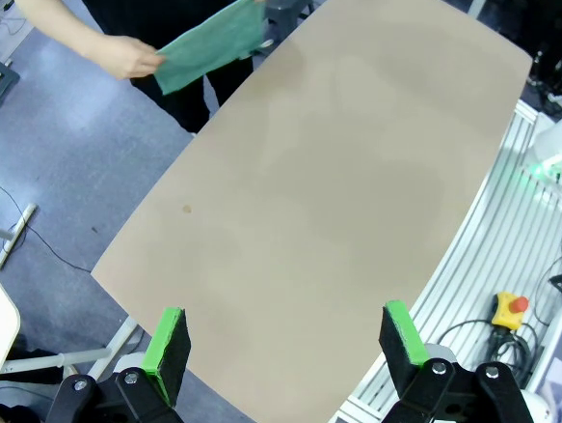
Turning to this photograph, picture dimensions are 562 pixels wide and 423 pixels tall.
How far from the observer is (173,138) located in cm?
181.1

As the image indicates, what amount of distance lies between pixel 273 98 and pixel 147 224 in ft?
1.337

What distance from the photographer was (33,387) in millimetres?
1511

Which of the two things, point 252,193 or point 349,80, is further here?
point 349,80

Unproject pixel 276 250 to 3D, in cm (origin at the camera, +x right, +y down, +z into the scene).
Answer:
(-1.0, 7.8, 69.7)

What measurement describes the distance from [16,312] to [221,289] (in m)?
0.594

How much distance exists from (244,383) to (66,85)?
2363 millimetres

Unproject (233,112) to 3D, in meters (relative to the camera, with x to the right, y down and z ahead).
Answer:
(-0.111, -0.231, 0.794)

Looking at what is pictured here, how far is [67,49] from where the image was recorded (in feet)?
7.059

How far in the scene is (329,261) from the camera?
683 mm

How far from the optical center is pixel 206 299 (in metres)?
0.682

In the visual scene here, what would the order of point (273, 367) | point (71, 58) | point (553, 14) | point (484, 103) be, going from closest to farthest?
point (273, 367) < point (484, 103) < point (553, 14) < point (71, 58)

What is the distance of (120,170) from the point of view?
5.866ft

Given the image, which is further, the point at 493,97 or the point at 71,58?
the point at 71,58

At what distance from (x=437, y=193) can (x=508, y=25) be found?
7.216ft

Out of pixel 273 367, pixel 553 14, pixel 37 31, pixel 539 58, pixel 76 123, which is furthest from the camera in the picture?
pixel 37 31

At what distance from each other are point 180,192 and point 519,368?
94.4cm

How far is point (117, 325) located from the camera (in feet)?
5.131

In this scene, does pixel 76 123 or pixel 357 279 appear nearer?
pixel 357 279

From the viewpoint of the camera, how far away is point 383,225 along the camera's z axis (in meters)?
0.692

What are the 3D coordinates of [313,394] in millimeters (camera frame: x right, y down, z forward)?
(63, 353, 613)

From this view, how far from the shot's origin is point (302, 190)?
2.384 ft

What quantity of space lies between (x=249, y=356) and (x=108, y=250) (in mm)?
392
